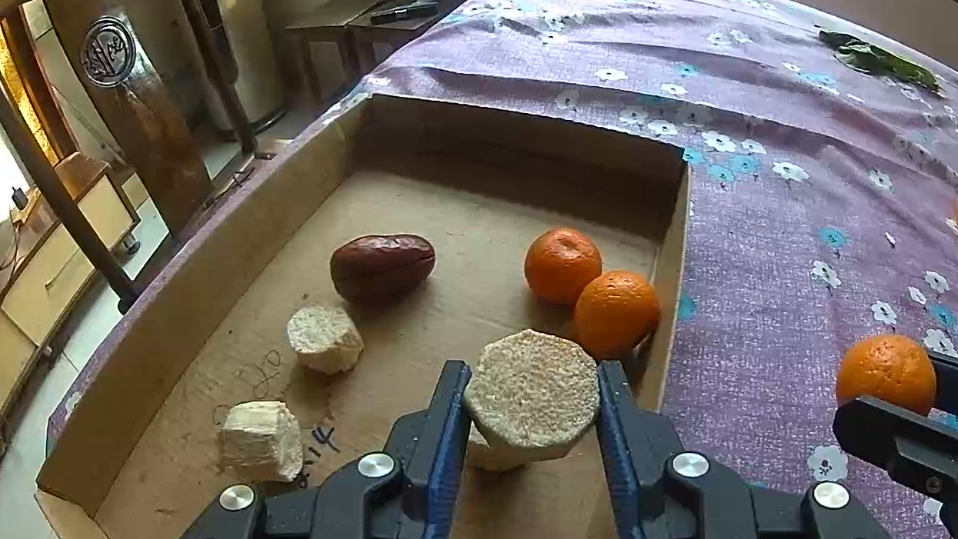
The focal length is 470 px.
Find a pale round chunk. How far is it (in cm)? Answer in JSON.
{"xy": [533, 398], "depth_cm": 10.5}
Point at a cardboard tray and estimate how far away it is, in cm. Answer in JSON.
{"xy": [677, 264], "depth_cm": 19.6}
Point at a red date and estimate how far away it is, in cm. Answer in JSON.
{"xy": [381, 265], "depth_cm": 19.4}
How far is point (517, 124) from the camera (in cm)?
26.6
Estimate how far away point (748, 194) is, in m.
0.28
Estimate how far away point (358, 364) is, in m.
0.19
